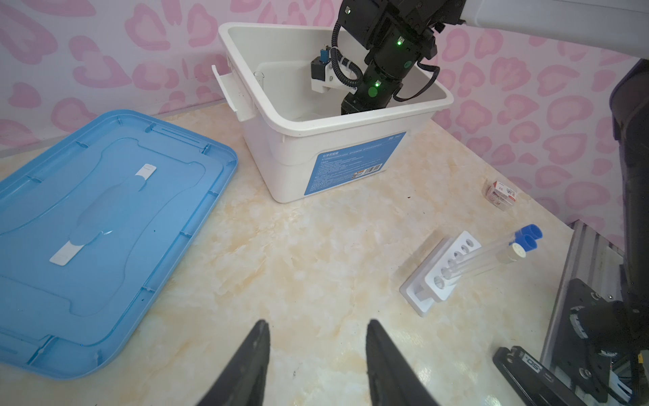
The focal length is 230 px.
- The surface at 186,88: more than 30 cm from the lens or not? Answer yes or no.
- yes
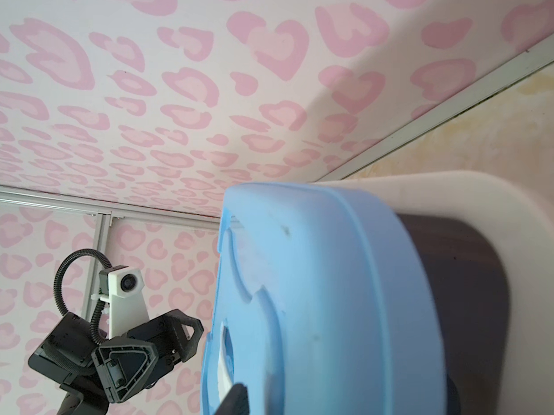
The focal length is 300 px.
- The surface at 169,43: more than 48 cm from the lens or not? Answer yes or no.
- no
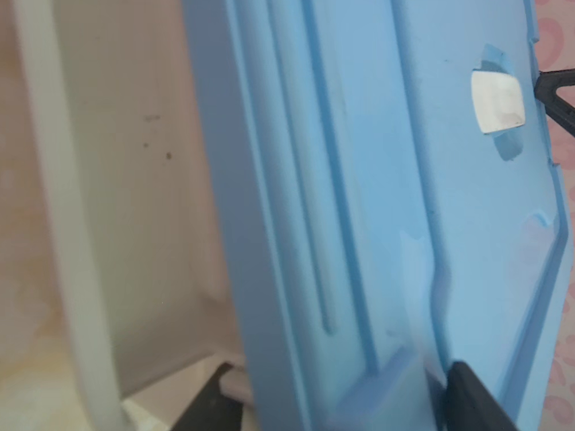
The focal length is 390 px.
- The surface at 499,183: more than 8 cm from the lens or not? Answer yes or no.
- yes
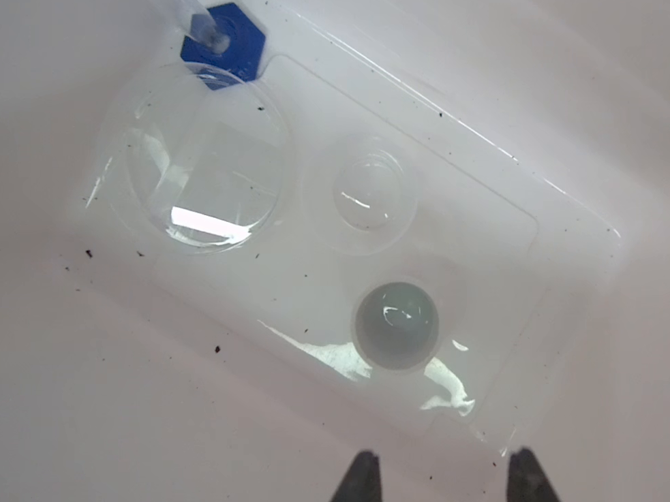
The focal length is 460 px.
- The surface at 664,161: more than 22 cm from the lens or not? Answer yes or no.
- no
